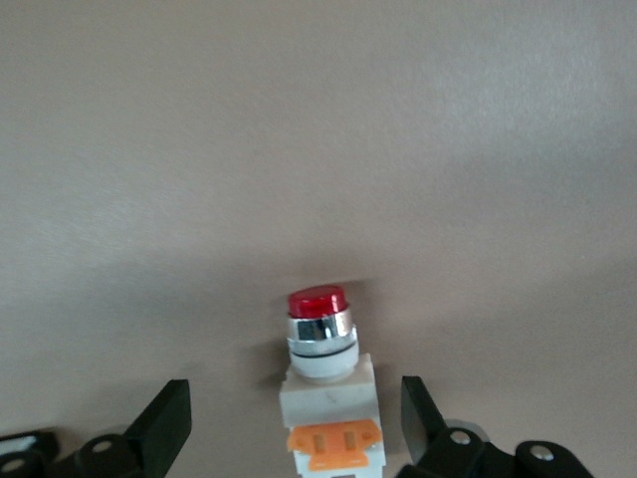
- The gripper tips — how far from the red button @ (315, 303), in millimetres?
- 39 mm
